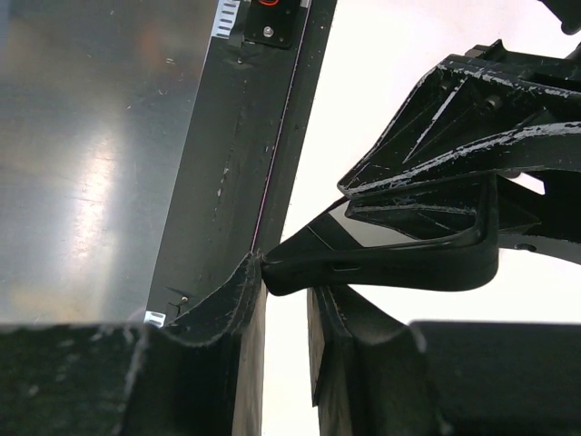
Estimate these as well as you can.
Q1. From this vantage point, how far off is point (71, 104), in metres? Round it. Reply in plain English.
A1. Along the camera's viewing axis, point (71, 104) is 0.50 meters out.

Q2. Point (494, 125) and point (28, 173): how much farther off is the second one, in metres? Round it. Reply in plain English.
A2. Depth-wise, point (28, 173) exceeds point (494, 125) by 0.36 meters.

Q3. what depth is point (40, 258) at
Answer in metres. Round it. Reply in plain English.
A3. Point (40, 258) has a depth from the camera of 0.51 meters.

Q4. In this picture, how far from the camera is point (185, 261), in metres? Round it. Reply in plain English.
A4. Point (185, 261) lies at roughly 0.50 meters from the camera.

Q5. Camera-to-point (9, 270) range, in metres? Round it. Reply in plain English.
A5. The depth of point (9, 270) is 0.51 meters.

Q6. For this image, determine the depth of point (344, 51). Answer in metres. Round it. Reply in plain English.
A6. Looking through the camera, point (344, 51) is about 0.49 meters away.

